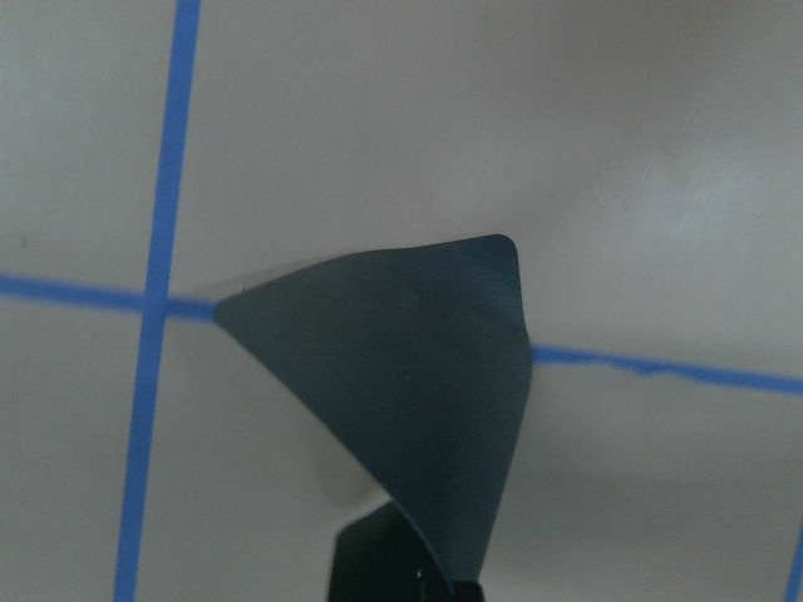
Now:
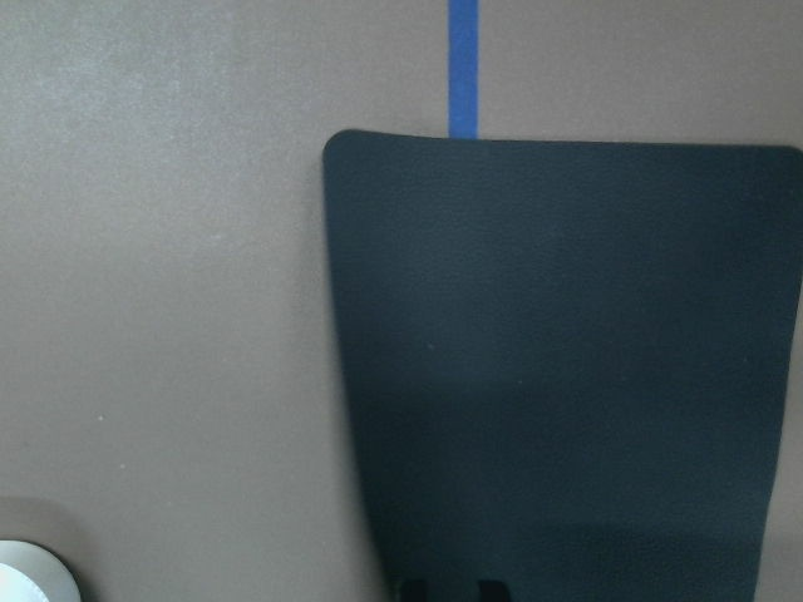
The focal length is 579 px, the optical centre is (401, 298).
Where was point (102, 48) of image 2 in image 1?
out of view
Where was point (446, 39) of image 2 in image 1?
[113, 558]
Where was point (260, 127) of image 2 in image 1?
out of view
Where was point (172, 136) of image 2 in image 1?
out of view
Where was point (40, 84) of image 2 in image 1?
out of view
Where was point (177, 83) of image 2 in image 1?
out of view
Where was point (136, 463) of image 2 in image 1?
out of view
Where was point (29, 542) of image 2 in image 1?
out of view
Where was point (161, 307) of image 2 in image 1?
out of view
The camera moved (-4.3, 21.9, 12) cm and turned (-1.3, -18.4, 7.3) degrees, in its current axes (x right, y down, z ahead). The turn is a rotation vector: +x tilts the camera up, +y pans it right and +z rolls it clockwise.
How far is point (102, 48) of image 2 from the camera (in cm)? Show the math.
In image 1: out of view, so can't triangulate
Depth by eye ~ 20.2 cm
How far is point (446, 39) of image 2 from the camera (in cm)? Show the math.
In image 1: (113, 558)
Lens distortion: small
Corrected for the turn = (113, 558) rotated by (1.3, 18.4, -7.3) degrees = (350, 540)
Parallax in y = 540 - 39 = 501 px
Pixels from centre = 540 - 298 = 242 px
Depth = (focal length * move down - pixels from centre * move ahead) / parallax = (579 * 21.9 - 242 * 12) / 501 = (12680.1 - 2904) / 501 = 9776.1 / 501 = 19.5 cm
